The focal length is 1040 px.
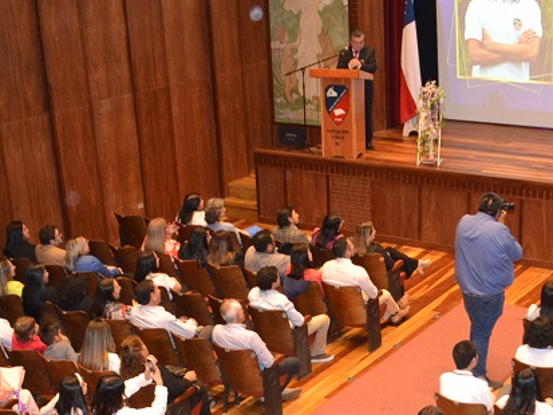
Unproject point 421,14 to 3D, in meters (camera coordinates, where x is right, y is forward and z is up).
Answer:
(1.85, 13.38, 2.45)

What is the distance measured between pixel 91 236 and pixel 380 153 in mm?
3524

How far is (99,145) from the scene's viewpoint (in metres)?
12.1

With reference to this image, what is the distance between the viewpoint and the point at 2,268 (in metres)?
9.23

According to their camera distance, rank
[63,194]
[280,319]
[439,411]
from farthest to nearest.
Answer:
[63,194] → [280,319] → [439,411]

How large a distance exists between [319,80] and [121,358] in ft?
22.4

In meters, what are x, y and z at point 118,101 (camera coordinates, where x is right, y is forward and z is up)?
(-1.82, 12.28, 1.22)

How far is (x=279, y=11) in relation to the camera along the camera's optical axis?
13.8m

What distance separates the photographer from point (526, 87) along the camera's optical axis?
12.8 metres

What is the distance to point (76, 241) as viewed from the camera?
956cm

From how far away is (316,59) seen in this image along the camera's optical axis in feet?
44.6

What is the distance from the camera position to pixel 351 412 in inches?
315

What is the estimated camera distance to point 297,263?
8.77 m

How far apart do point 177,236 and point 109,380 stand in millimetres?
4527

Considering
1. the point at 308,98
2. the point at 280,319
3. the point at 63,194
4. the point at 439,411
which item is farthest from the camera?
the point at 308,98

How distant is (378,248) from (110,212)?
3.60 metres

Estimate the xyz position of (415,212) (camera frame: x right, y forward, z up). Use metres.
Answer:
(1.57, 11.69, -0.06)

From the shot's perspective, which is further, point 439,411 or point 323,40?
point 323,40

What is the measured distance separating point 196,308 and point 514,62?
608cm

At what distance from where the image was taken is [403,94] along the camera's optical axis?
13317 millimetres

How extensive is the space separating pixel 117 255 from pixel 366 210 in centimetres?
317

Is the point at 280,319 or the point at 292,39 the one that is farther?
the point at 292,39

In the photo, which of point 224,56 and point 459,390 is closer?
point 459,390
